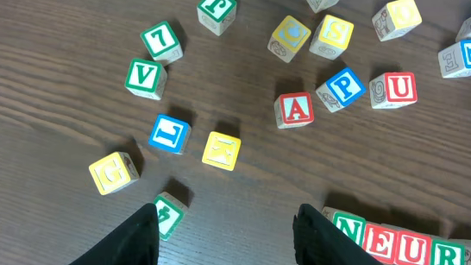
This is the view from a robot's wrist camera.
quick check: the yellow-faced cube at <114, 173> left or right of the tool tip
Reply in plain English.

Relative to my fingers, the yellow-faced cube at <114, 173> is on my left.

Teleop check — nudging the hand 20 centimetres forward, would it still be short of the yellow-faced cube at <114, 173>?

no

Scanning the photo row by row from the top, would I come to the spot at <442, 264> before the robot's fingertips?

No.

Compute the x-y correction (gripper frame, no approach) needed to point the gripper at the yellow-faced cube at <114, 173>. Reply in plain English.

To center the yellow-faced cube at <114, 173> on the tool axis, the gripper moves 10.0 centimetres to the left and 8.2 centimetres down.

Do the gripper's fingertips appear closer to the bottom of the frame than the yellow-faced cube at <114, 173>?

Yes.

